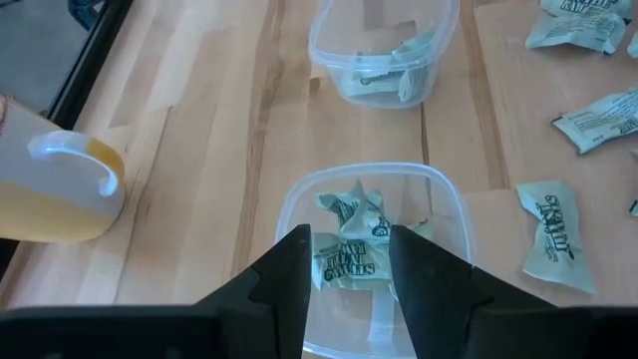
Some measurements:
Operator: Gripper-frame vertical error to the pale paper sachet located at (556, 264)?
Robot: 33 millimeters down
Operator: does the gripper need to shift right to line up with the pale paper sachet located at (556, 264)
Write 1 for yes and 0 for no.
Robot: 1
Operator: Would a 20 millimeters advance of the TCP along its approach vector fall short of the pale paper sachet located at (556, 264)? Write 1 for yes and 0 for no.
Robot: 1
